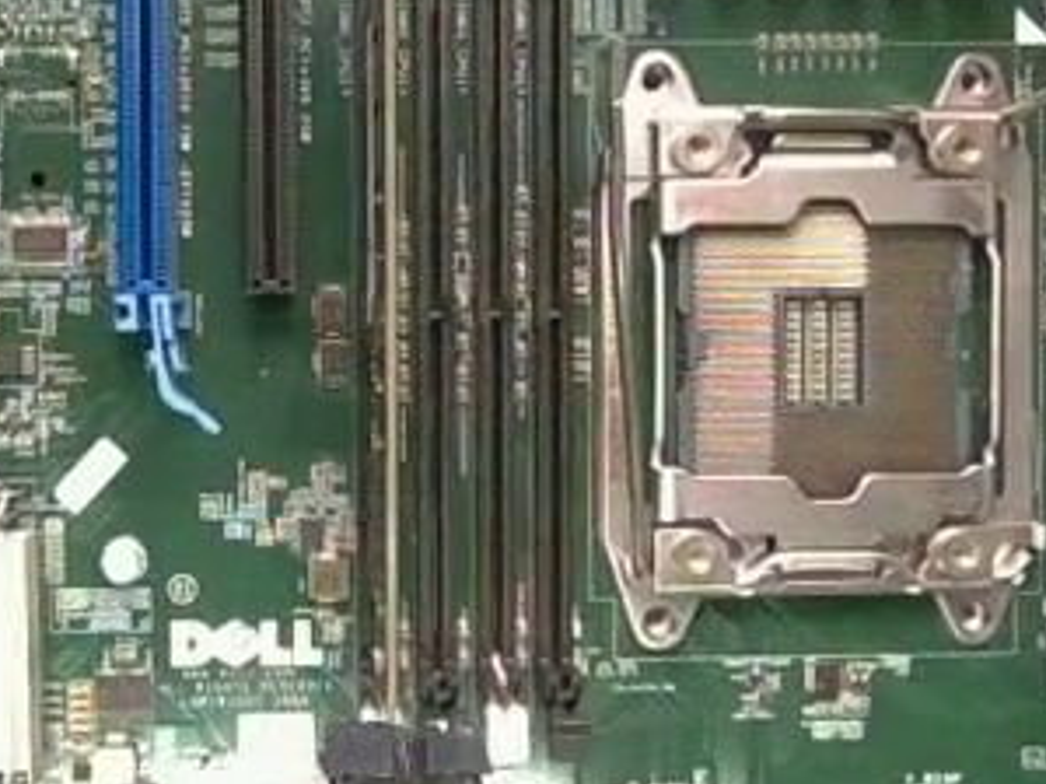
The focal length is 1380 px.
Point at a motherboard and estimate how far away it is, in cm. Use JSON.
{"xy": [99, 509], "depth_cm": 23.8}
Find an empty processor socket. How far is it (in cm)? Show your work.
Pixel: (827, 348)
Opposite edges: (812, 110), (822, 596)
Size in pixels = √((822 - 812)² + (596 - 110)²) = 486 px
True size ≈ 8.4 cm
Depth = focal length × true size / size in pixels = 1380 × 8.4 / 486 = 23.9 cm
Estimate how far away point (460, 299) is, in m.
0.237
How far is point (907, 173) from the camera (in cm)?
23.7
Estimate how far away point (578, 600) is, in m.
0.240
